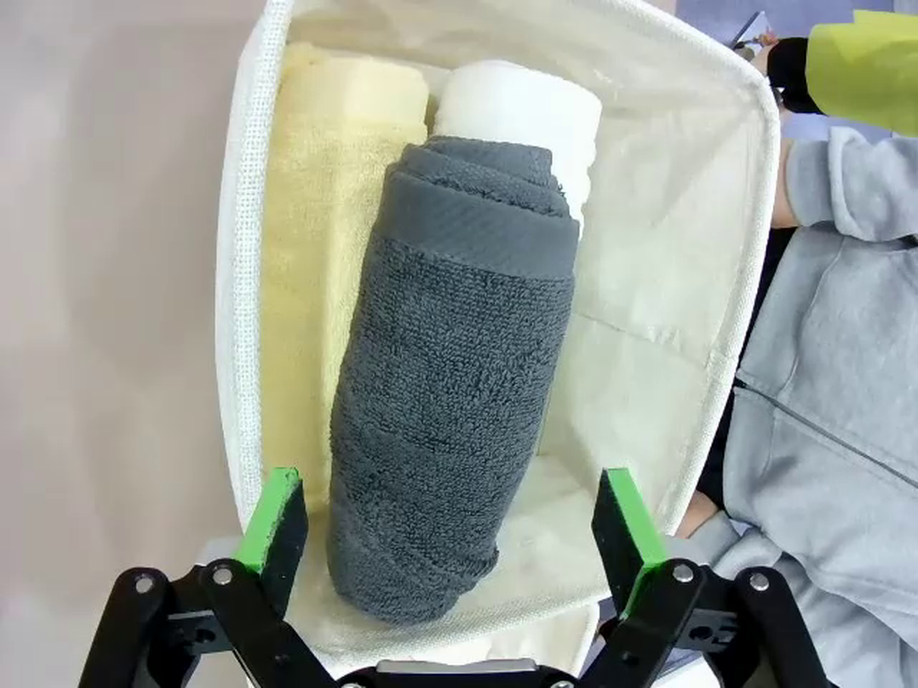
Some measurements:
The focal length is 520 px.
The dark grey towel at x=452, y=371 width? 7.2cm or so.
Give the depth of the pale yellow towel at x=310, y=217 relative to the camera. It's 19.4cm away.
